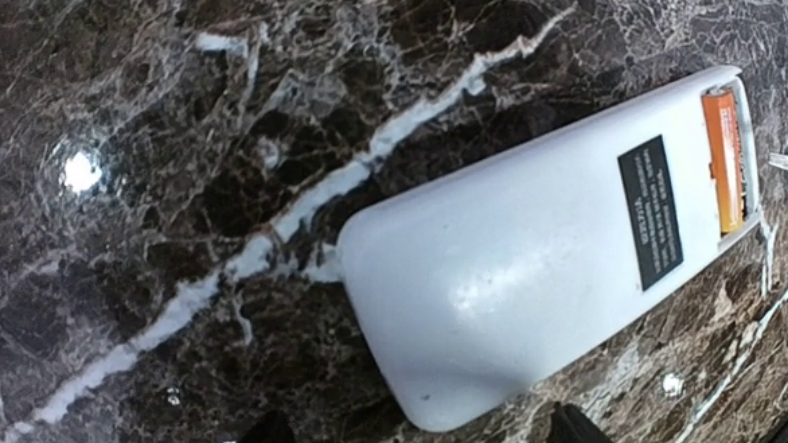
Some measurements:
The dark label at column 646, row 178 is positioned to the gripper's right.
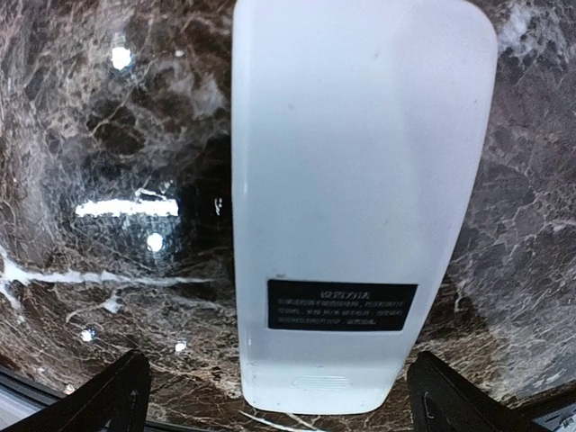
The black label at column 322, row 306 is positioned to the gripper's right.
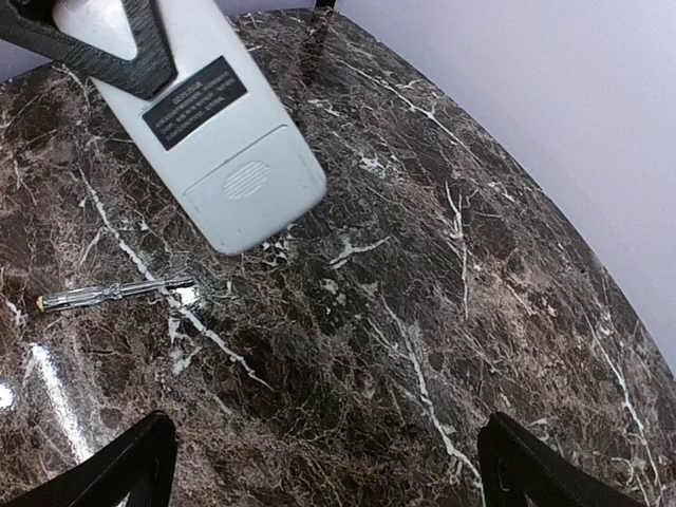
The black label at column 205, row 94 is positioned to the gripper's left.
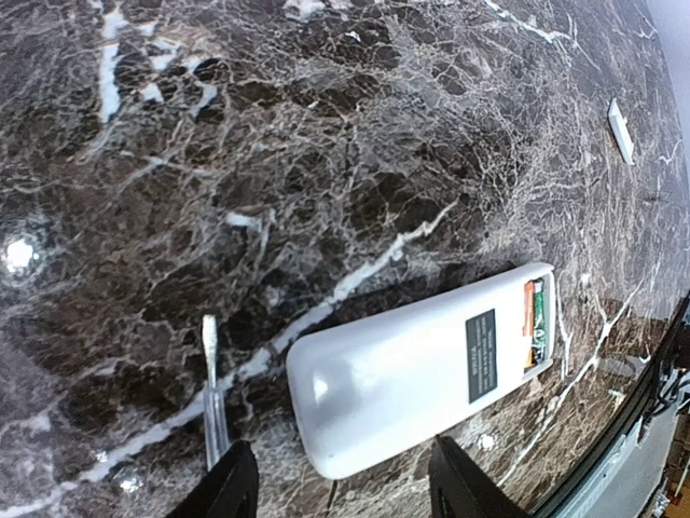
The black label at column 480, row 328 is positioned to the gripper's right.
